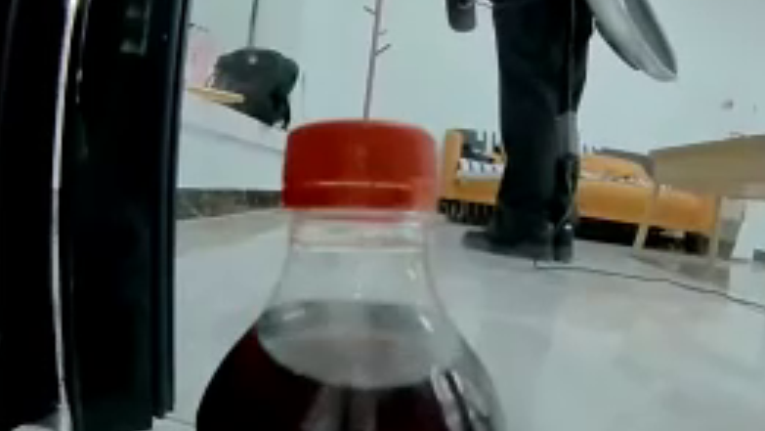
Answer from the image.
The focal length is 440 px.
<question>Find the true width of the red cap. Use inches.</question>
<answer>0.6in.</answer>
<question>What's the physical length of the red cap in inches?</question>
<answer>1.1in.</answer>
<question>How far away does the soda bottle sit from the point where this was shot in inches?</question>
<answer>2.6in.</answer>
